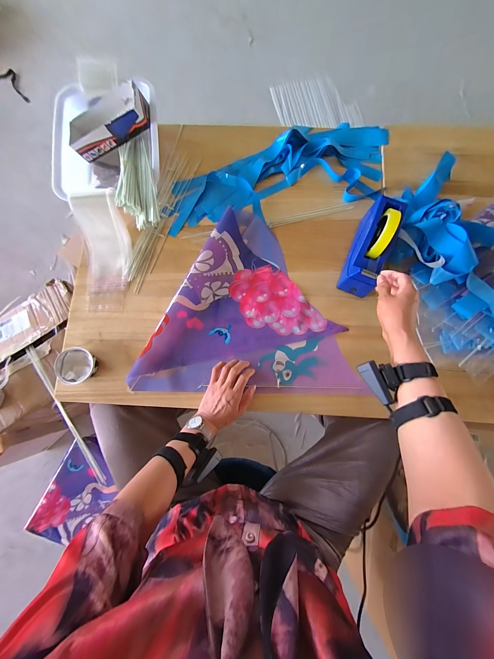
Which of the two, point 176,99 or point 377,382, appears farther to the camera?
point 176,99

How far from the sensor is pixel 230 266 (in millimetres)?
598

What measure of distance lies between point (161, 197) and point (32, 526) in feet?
3.510

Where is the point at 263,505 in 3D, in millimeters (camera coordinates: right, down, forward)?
(30, 313, 425)

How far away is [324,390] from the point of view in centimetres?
55.1

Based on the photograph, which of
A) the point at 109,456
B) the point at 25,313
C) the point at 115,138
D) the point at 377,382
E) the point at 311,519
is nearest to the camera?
the point at 377,382

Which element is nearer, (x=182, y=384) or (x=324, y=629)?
(x=324, y=629)

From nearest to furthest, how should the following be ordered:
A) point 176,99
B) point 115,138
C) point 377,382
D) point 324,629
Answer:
1. point 324,629
2. point 377,382
3. point 115,138
4. point 176,99

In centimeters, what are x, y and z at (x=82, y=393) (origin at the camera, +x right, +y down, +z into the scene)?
(-38.1, 15.0, 55.4)

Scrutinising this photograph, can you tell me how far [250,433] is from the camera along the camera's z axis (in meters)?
1.032

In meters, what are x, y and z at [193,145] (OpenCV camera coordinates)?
(-0.153, -0.521, 0.676)

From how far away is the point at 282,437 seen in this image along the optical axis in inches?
41.15

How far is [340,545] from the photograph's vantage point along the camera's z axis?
19.10 inches

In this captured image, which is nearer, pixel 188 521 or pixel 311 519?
pixel 188 521

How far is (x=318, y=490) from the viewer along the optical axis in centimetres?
50.1

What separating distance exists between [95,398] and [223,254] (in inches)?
17.93

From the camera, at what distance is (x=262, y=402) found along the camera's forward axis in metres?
0.540

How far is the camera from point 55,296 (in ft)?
2.683

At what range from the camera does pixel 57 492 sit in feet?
2.530

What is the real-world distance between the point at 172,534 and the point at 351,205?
2.671ft

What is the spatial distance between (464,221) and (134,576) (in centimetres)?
95.1

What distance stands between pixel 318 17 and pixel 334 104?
0.645 metres

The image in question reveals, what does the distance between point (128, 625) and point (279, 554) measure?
5.68 inches
